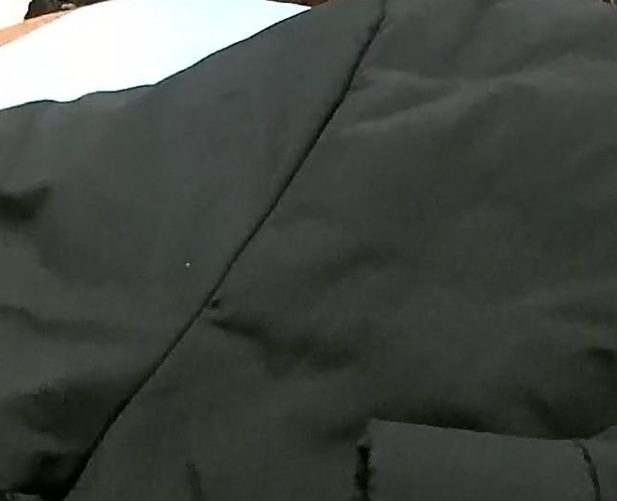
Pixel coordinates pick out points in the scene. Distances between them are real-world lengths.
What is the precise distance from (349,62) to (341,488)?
131 mm

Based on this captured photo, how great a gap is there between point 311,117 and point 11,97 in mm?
202

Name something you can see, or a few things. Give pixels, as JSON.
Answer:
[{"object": "large dark green padded jacket", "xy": [496, 244]}]

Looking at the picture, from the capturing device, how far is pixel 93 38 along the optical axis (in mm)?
324

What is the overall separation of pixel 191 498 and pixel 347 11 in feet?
0.552

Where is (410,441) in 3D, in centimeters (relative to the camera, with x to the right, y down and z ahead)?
(1.9, 3.6, 10.4)

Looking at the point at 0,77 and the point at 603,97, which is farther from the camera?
the point at 0,77

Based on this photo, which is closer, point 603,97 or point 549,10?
point 603,97

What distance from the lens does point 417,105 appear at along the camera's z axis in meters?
0.163

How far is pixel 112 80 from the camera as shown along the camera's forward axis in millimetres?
267

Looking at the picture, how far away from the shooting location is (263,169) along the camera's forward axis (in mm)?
165

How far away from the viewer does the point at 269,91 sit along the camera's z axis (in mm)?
186

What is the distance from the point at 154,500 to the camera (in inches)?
4.57

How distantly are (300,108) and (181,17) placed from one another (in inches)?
7.81

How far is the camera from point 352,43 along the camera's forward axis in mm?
189

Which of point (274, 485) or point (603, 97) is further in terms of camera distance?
point (603, 97)

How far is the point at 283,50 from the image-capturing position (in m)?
0.198

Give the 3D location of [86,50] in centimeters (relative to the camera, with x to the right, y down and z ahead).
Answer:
(-13.2, -11.9, 30.8)
